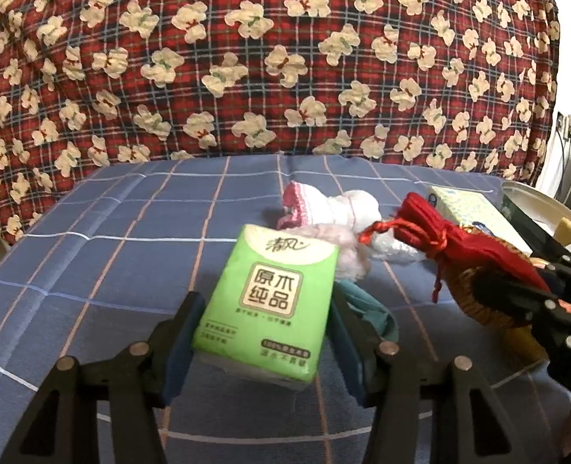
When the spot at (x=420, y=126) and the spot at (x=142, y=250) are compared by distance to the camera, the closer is the spot at (x=142, y=250).
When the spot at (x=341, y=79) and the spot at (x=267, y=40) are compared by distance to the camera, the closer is the spot at (x=267, y=40).
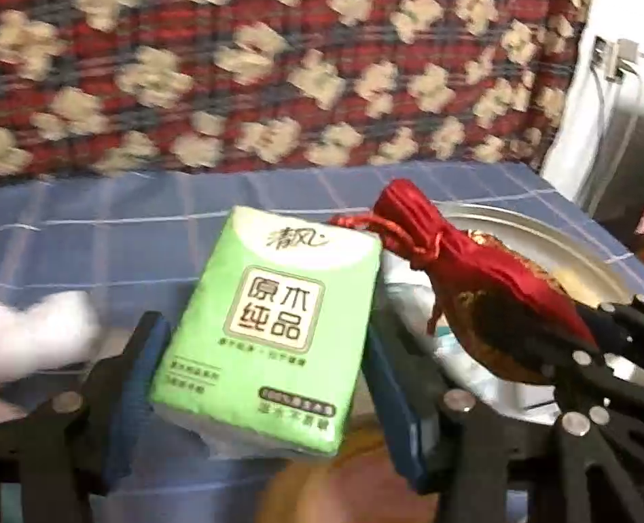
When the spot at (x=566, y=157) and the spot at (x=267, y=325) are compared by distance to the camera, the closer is the spot at (x=267, y=325).
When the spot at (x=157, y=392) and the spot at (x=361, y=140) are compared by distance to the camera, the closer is the spot at (x=157, y=392).
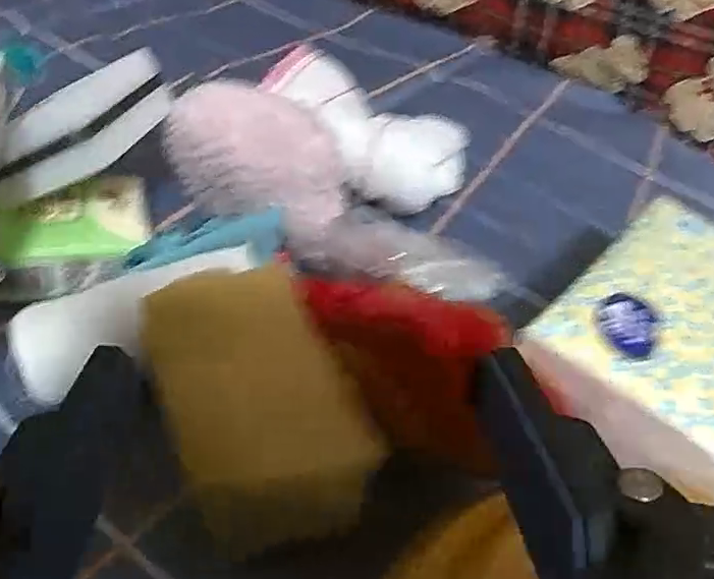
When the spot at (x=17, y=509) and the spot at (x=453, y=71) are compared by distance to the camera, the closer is the spot at (x=17, y=509).
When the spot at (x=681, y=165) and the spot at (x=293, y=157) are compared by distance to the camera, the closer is the spot at (x=293, y=157).
